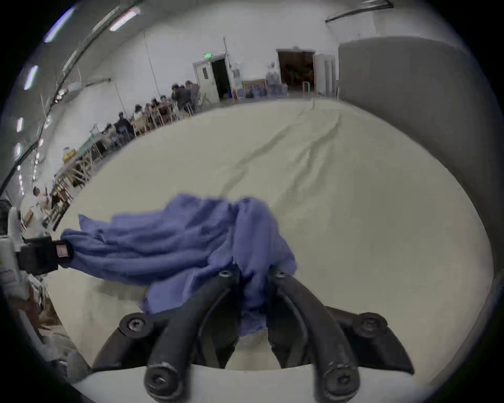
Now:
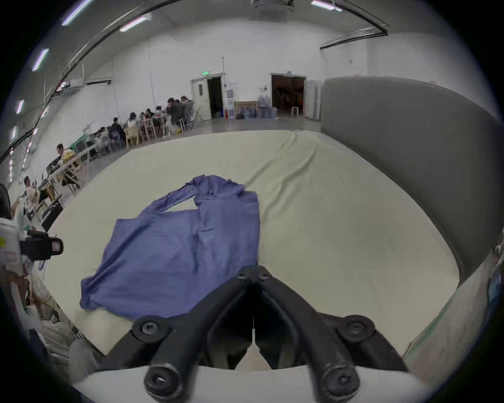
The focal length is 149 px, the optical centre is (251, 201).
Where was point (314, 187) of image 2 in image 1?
[350, 153]
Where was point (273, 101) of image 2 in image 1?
[283, 78]
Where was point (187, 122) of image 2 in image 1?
[195, 106]
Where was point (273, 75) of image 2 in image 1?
[280, 52]
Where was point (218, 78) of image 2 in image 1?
[222, 59]
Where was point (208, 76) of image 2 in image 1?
[211, 58]
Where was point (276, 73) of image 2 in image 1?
[282, 49]
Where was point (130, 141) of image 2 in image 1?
[138, 133]
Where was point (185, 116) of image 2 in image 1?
[192, 101]
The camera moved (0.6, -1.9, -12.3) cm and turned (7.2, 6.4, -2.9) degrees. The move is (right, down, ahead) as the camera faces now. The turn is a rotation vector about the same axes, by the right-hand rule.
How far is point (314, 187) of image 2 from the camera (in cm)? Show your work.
Match in image 1: (350, 153)
Lens distortion: too large to triangulate
Estimated depth: about 46.4 cm
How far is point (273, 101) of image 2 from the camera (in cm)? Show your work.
Match in image 1: (283, 78)
Lens distortion: too large to triangulate
Estimated depth: about 592.4 cm
